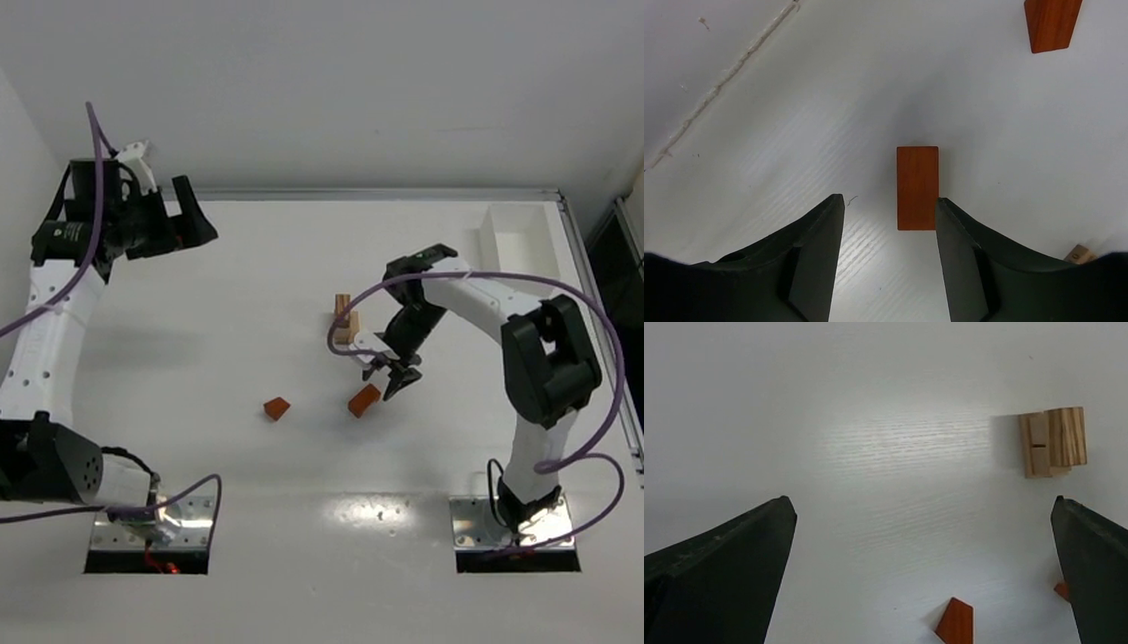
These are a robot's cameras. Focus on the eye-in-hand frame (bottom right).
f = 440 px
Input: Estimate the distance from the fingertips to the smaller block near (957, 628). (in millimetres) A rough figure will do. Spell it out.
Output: Three hundred thirty-nine millimetres.
